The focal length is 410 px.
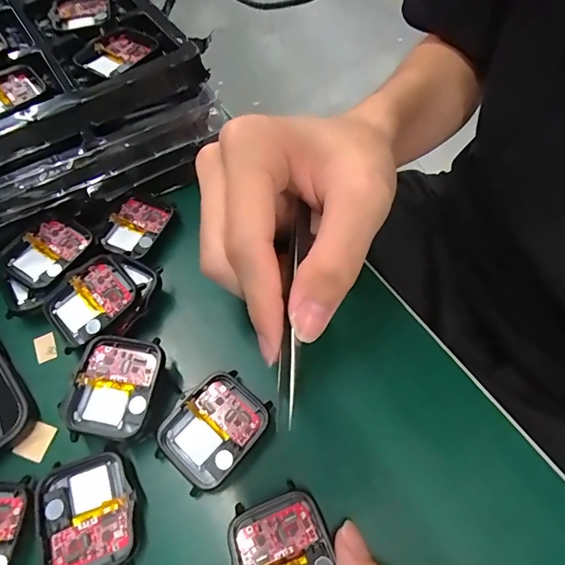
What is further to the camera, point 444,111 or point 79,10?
point 444,111

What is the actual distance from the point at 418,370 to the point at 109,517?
157mm

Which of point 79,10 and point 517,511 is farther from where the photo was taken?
point 79,10

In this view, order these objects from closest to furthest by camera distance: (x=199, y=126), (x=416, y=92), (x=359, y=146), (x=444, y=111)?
1. (x=359, y=146)
2. (x=199, y=126)
3. (x=416, y=92)
4. (x=444, y=111)

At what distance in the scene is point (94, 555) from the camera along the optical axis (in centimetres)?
15.7

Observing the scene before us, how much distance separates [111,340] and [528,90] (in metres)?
0.331

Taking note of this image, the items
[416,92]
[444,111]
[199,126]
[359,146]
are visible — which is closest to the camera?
[359,146]

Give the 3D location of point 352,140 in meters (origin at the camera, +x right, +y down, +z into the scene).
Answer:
(0.032, -0.064, 0.186)

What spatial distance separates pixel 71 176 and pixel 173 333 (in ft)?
0.336

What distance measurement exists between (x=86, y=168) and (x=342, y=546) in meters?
0.214

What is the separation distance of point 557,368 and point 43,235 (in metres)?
0.409

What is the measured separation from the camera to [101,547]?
159 mm

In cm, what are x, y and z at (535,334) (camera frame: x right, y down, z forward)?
(22.8, 4.7, 37.5)

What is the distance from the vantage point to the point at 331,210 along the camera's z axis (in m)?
0.170

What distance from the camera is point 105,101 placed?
0.209 metres

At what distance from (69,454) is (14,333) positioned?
0.246 feet

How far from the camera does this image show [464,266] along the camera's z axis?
0.397 m

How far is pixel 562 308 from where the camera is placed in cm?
36.7

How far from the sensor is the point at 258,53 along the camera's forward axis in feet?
5.069

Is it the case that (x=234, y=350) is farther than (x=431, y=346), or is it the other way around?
(x=234, y=350)

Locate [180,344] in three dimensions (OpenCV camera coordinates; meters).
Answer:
(-0.061, 0.037, 0.246)

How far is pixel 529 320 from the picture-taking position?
379mm

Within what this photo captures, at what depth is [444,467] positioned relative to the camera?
0.623ft
